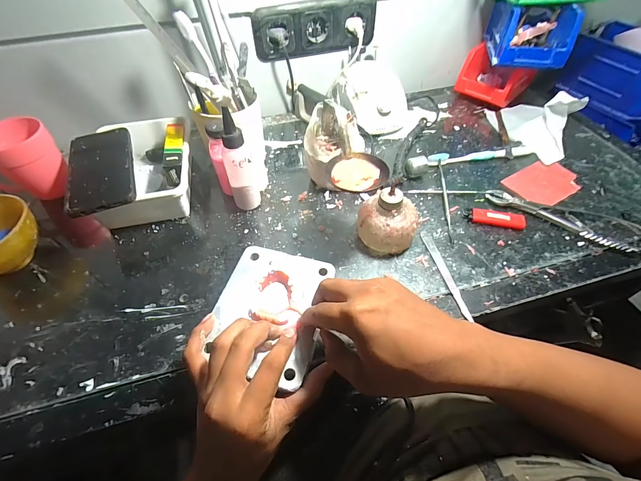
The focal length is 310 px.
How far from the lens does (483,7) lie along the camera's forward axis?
60.4 cm

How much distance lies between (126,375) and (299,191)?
0.316 meters

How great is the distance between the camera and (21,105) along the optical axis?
0.516 meters

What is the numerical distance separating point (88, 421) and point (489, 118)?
0.735 meters

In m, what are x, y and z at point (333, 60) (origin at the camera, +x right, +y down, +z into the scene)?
(0.025, -0.351, 0.614)

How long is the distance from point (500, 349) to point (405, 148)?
1.207 feet

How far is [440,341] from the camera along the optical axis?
9.18 inches

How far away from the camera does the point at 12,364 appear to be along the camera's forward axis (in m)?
0.325

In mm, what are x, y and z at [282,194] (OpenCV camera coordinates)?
(-58, -70, 480)

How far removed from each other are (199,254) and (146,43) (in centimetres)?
36.1

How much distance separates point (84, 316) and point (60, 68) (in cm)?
40.5

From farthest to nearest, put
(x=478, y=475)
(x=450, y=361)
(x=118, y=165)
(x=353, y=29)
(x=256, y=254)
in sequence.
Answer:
(x=353, y=29)
(x=118, y=165)
(x=256, y=254)
(x=478, y=475)
(x=450, y=361)

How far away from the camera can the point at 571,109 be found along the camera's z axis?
0.549 m

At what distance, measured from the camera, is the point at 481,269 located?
1.293ft

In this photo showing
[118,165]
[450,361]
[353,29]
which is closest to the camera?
[450,361]

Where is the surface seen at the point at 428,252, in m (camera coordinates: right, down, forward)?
(0.140, 0.015, 0.410)

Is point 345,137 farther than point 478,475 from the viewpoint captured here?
Yes

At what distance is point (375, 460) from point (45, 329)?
37.7 cm

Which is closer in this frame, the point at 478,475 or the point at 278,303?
the point at 478,475

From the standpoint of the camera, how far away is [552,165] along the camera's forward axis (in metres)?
0.501

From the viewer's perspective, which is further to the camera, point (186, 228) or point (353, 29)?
point (353, 29)

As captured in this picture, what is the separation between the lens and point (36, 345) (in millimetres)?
338

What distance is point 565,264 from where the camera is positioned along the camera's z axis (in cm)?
39.7
